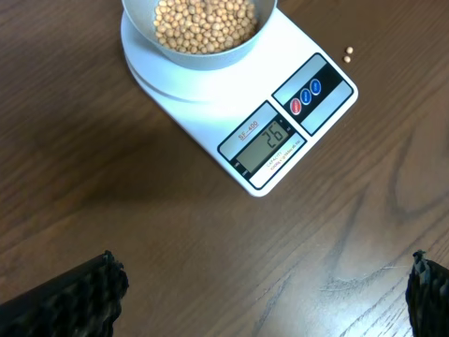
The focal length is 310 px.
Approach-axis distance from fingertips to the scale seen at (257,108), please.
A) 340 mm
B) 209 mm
B
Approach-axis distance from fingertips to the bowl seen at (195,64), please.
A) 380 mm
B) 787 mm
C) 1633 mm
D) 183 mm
D
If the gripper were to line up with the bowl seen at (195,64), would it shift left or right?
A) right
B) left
B
